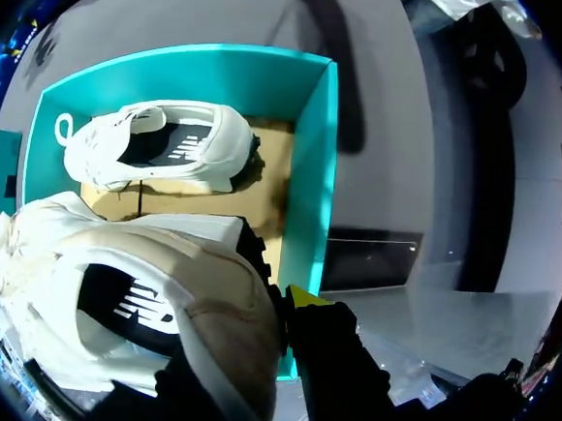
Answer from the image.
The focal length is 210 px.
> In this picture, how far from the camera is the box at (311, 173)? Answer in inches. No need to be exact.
7
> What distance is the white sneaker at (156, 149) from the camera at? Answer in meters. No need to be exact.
0.20
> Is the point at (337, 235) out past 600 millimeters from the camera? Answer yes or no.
No.
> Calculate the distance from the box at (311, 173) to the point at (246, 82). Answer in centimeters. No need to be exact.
11
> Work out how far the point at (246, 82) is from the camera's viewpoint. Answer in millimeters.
173
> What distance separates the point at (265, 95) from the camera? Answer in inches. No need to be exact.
8
